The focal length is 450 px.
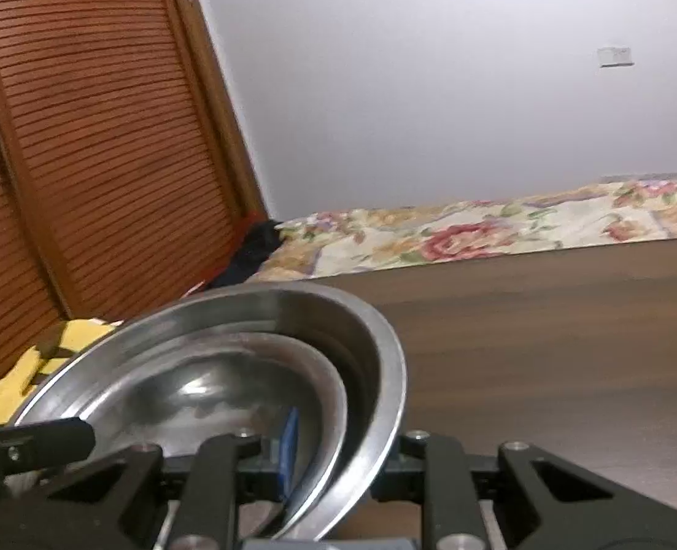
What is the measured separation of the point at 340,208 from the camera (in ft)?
8.07

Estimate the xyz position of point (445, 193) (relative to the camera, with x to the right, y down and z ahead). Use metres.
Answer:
(0.530, -0.408, 2.211)

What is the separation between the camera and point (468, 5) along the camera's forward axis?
1.76m

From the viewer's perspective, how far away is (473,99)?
1956 mm

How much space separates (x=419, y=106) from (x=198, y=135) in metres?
1.14

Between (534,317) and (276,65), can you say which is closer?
(534,317)

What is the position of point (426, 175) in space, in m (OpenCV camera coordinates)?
(0.434, -0.497, 2.204)

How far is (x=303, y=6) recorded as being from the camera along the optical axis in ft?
6.61

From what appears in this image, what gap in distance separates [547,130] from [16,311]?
211.8 cm

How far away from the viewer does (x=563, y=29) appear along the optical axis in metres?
1.65

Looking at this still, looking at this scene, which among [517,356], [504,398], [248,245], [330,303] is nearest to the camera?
[330,303]

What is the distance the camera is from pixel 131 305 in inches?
42.05

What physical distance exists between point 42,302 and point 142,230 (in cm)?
35.1

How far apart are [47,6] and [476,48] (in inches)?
67.86

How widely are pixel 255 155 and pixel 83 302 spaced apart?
1.74 meters

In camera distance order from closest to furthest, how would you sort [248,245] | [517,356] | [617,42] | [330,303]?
1. [330,303]
2. [517,356]
3. [248,245]
4. [617,42]

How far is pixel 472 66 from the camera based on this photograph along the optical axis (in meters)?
1.89

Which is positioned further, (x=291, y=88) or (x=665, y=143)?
(x=291, y=88)

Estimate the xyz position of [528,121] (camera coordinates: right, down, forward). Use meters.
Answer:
(0.876, -0.723, 1.901)

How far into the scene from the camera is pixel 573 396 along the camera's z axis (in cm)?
23.8

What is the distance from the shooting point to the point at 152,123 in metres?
1.18

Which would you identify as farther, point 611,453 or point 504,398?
point 504,398

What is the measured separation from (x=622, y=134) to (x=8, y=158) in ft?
7.45
